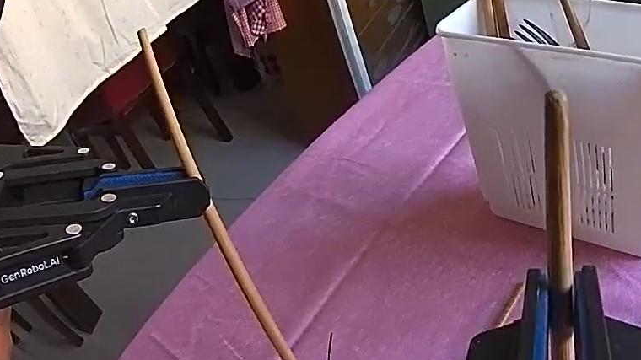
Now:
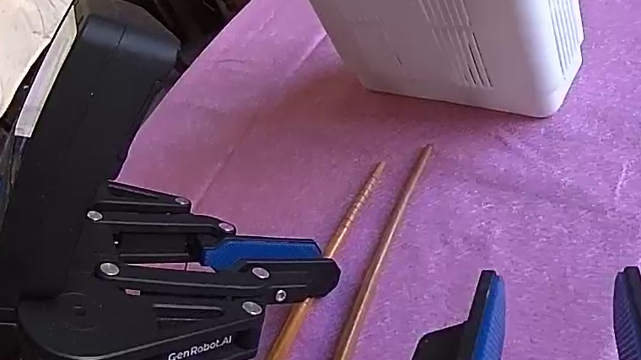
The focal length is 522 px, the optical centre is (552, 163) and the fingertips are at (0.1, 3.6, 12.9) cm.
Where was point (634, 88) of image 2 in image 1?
out of view
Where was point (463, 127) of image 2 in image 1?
[583, 259]
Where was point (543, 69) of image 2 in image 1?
out of view
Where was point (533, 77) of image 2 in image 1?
out of view
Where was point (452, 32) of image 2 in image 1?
[594, 194]
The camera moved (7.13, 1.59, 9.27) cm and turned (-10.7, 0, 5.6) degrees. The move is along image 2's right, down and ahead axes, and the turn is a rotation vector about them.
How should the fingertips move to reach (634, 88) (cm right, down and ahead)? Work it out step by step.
In image 1: out of view, so can't triangulate
Depth ≈ 26.8 cm
Right of the camera = (x − centre x) × depth ÷ focal length = (634 − 552) × 26.8 ÷ 522 = 4.2 cm
Down from the camera = (y − centre y) × depth ÷ focal length = (88 − 163) × 26.8 ÷ 522 = -3.9 cm
Offset = (right, down, depth) − fingertips = (4.2, -3.9, 26.8) − (0.1, 3.6, 12.9) = (4.1, -7.5, 13.9) cm
Between the fingers? no
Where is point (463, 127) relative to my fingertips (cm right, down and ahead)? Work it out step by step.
In image 1: (583, 259)
Lens distortion: small
With the camera's turn undone = (583, 259) rotated by (10.7, 0, -5.6) degrees = (587, 157)
Shift in x = 587 − 463 = 124 px
Pixels from centre = 587 − 552 = 35 px
Depth = (focal length × move right − pixels from centre × move ahead) ÷ shift = (522 × 7.13 − 35 × 9.27) ÷ 124 = (3721.86 − 324.45) ÷ 124 = 3397.41 ÷ 124 = 27.4 cm
Right of the camera = (x − centre x) × depth ÷ focal length = (463 − 552) × 27.4 ÷ 522 = -4.7 cm
Down from the camera = (y − centre y) × depth ÷ focal length = (127 − 163) × 27.4 ÷ 522 = -1.9 cm
Offset = (right, down, depth) − fingertips = (-4.7, -1.9, 27.4) − (0.1, 3.6, 12.9) = (-4.8, -5.5, 14.5) cm
Between the fingers? no
